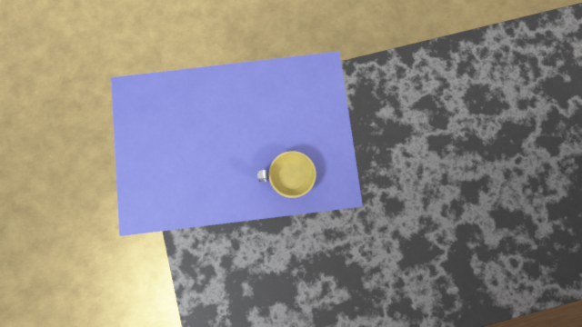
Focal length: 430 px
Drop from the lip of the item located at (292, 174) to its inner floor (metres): 0.025
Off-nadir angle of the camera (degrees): 10
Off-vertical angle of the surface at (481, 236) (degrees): 90
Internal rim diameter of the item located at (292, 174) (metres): 0.092
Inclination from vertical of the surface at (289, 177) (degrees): 90
